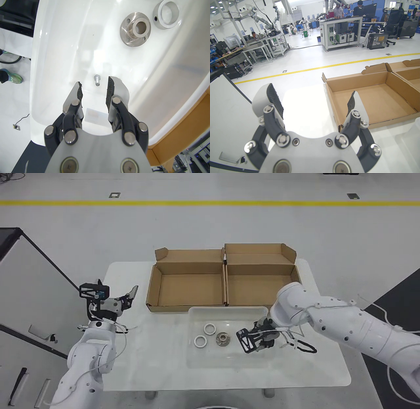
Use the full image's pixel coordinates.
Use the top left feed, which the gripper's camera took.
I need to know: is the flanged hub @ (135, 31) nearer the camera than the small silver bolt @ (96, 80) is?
Yes.

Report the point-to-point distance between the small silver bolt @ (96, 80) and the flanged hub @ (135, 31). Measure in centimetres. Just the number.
11.3

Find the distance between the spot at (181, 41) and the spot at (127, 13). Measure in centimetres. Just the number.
12.7

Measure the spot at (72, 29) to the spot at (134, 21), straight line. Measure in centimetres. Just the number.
10.5

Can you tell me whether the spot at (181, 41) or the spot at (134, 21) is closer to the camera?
spot at (134, 21)

